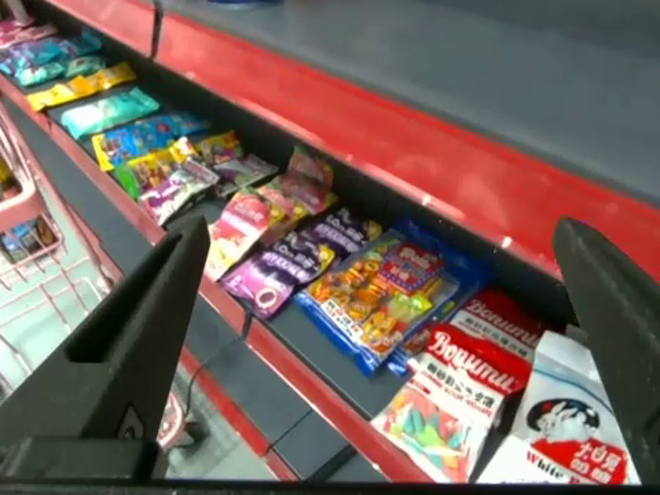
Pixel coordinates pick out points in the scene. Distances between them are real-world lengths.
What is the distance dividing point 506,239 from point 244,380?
952 mm

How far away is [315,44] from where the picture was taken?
27.8 cm

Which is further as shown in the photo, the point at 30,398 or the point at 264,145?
the point at 264,145

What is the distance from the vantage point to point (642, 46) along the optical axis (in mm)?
281

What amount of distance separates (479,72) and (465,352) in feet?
1.243

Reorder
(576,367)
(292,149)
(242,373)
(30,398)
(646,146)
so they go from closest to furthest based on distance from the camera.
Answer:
(30,398)
(646,146)
(576,367)
(292,149)
(242,373)

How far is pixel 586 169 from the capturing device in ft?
0.572

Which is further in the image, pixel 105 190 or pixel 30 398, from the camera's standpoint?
pixel 105 190

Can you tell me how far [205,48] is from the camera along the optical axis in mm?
321

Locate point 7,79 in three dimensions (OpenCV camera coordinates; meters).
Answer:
(-0.922, -0.483, 1.320)

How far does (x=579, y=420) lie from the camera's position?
47.9 centimetres

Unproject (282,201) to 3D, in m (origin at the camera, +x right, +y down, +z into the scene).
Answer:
(-0.083, -0.082, 0.809)

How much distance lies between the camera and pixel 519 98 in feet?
0.734

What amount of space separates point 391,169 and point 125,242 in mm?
1215

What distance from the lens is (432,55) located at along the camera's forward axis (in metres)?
0.268

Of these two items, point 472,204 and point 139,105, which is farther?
point 139,105

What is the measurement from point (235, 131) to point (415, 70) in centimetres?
86.1

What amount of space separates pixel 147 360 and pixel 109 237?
1.359 metres

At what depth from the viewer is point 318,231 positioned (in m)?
0.767

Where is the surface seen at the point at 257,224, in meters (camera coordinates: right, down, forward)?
(-0.118, -0.038, 0.757)

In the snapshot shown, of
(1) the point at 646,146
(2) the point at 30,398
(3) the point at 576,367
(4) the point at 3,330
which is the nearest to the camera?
(2) the point at 30,398

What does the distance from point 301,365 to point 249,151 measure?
600mm

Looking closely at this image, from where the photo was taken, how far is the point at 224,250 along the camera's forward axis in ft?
2.445
